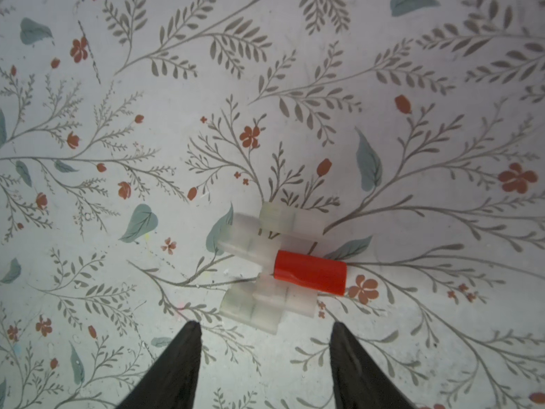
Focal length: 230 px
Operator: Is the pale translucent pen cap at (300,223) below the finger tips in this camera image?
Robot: No.
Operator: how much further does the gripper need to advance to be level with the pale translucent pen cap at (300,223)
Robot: About 0.051 meters.
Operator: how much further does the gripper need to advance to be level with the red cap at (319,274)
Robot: About 0.032 meters.
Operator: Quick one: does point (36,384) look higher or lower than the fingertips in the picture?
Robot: In the picture, point (36,384) appears lower than the fingertips.
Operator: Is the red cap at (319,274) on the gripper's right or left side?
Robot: Right, no doubt.
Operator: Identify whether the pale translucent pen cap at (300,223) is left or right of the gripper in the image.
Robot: Going by the photo, right.
